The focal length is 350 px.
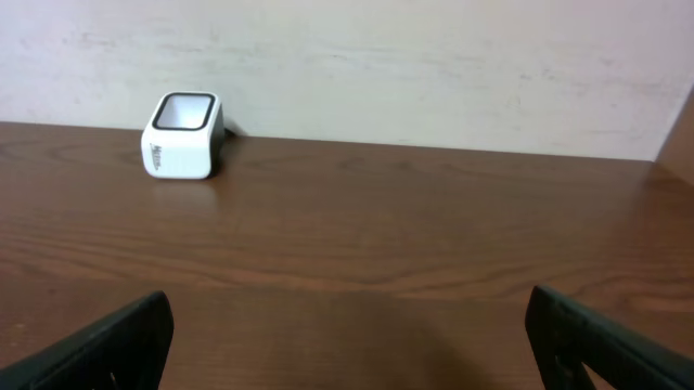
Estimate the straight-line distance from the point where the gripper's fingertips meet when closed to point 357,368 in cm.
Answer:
18.6

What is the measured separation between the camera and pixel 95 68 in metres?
0.55

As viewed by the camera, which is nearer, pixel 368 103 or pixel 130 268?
pixel 130 268

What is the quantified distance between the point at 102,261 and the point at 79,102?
1.263 feet

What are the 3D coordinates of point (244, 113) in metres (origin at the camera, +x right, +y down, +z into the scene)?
(-0.165, -0.134, 0.585)

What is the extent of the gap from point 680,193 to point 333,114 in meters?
0.54

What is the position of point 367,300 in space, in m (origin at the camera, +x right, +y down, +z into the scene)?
(0.021, 0.095, 0.311)

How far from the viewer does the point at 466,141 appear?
608 millimetres

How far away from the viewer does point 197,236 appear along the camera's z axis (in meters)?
0.37

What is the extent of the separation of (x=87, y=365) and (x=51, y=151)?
0.61 metres

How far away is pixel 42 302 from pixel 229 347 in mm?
167

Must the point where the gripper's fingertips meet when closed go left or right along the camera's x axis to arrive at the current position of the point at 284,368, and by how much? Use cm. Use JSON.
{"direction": "left", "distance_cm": 4.2}

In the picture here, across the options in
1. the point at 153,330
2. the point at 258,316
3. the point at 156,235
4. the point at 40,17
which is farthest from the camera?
the point at 40,17

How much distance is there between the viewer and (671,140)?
59.0 centimetres

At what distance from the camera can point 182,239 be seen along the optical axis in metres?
0.37

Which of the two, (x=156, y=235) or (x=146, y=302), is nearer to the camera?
(x=146, y=302)

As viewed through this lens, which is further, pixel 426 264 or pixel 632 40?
pixel 632 40

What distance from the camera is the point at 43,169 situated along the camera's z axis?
47.4 centimetres

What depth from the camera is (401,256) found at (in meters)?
0.36

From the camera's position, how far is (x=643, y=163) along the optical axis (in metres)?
0.61

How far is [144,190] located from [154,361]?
417mm

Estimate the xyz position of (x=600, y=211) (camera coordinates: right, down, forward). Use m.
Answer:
(0.339, 0.024, 0.460)

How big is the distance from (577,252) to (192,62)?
0.58 metres

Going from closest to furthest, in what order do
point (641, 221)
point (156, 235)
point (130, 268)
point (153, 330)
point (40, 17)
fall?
point (153, 330) < point (130, 268) < point (156, 235) < point (641, 221) < point (40, 17)

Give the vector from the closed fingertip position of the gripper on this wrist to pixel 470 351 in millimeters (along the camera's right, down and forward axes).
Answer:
(98, 88, 178)

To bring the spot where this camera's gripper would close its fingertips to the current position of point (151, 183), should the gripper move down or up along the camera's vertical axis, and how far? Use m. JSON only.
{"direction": "up", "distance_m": 0.048}

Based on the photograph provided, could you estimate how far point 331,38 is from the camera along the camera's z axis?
526 millimetres
